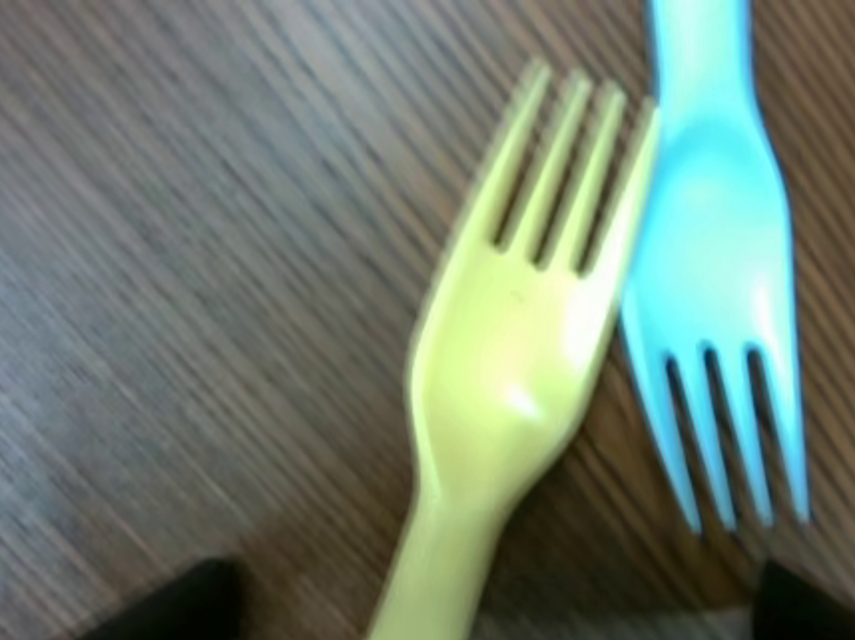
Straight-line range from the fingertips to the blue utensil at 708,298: 5.3 cm.
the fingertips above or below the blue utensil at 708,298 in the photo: Below.
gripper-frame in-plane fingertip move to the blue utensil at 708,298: Right 3.1 cm and up 3.9 cm.
